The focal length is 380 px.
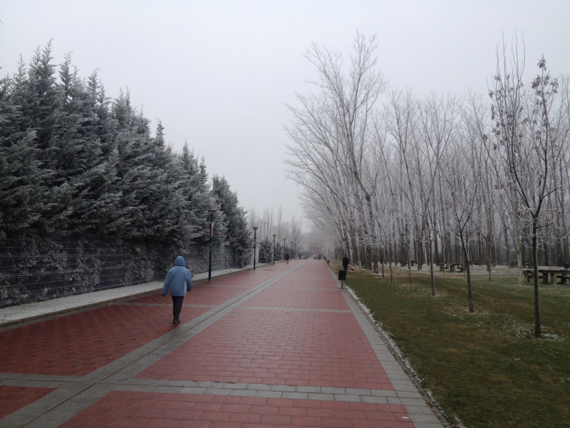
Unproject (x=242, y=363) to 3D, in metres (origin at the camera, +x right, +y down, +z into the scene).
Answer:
(-0.60, 2.11, 5.32)

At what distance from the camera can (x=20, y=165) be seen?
9.69 m

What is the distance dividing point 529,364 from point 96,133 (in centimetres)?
1559

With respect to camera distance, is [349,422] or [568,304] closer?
[349,422]

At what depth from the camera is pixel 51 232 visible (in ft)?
37.5

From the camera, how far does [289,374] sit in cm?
489

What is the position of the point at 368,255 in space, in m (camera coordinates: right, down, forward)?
(7.35, 3.69, 33.34)

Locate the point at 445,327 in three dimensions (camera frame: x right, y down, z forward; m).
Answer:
(3.37, 2.37, 7.90)

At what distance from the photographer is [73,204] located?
12320 millimetres

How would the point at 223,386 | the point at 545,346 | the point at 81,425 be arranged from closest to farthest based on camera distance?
the point at 81,425
the point at 223,386
the point at 545,346

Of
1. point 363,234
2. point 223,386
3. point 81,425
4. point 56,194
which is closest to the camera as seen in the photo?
point 81,425

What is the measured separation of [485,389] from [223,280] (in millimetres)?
17109

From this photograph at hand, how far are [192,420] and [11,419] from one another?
5.44 ft

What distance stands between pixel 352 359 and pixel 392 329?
89.3 inches

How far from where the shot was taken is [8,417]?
3.50 meters

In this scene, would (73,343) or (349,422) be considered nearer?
(349,422)

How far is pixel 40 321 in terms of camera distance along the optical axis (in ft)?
26.9

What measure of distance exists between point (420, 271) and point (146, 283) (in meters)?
21.9

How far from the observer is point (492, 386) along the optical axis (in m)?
4.41

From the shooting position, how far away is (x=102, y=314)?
9211 mm

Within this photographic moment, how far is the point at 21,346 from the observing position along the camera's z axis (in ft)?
20.0

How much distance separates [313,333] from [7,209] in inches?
324

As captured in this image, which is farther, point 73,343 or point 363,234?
point 363,234
